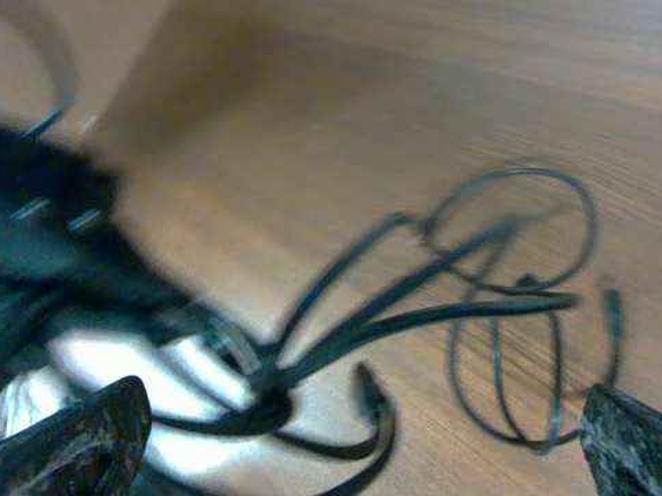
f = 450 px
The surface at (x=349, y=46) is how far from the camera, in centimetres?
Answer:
~58.8 cm
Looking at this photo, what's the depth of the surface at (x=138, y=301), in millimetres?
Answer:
~150 mm
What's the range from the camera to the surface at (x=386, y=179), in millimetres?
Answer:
~495 mm
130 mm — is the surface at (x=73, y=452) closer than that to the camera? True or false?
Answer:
True
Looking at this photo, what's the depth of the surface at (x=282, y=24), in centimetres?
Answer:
~67.2 cm
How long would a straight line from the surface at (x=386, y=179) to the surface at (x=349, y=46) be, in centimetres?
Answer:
~21.5 cm
